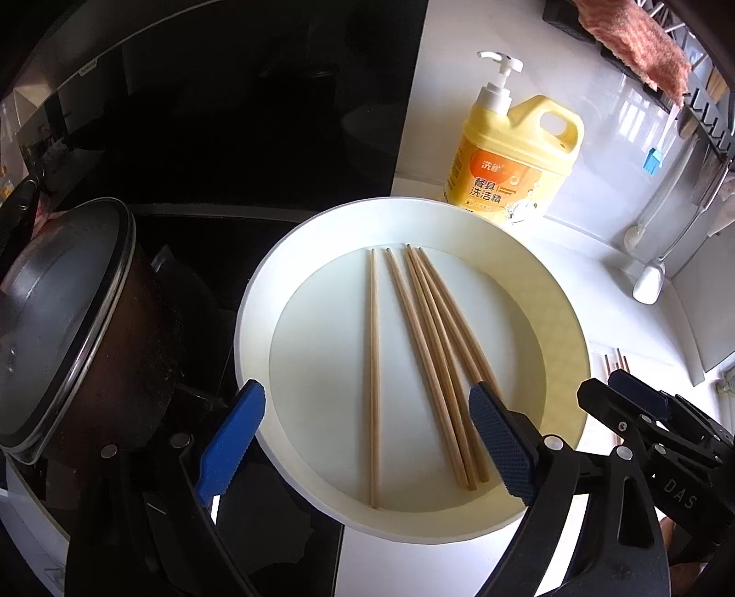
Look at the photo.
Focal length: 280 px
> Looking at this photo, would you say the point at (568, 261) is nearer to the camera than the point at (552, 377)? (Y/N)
N
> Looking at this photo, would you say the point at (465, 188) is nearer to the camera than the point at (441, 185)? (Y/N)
Y
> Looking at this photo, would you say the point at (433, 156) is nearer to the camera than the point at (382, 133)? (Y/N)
N
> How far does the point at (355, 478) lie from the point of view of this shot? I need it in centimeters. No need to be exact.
18
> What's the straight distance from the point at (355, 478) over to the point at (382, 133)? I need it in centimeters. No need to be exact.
31
